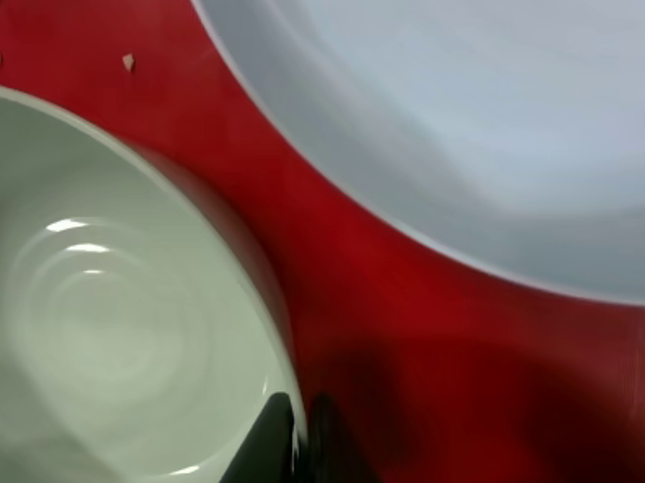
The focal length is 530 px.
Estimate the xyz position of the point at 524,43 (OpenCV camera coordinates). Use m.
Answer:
(0.040, -0.039, 0.104)

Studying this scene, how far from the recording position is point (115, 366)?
0.133 meters

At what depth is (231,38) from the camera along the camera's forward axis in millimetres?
99

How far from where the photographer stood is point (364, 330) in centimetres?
12.6

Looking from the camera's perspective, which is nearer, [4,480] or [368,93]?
[368,93]

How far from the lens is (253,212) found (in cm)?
12.2

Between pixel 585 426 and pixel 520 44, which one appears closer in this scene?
pixel 520 44

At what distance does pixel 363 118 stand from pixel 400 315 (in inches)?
1.80

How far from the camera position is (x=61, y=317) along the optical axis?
13.2 centimetres

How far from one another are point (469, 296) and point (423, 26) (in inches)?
2.32

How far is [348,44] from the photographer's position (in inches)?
4.28

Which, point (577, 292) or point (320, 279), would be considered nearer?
point (577, 292)

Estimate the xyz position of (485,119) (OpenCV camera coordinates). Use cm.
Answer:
(3.3, -2.5, 10.9)

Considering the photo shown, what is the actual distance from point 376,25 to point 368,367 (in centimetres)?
7.7

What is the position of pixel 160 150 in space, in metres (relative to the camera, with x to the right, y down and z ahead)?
(-0.038, -0.021, 0.121)

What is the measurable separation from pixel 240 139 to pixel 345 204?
0.091ft

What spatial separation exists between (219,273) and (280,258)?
14 millimetres

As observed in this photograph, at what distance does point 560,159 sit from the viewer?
0.109 metres

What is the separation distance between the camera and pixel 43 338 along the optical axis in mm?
134

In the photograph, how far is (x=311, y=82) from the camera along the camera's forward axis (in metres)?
0.110

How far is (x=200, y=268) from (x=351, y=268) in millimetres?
35
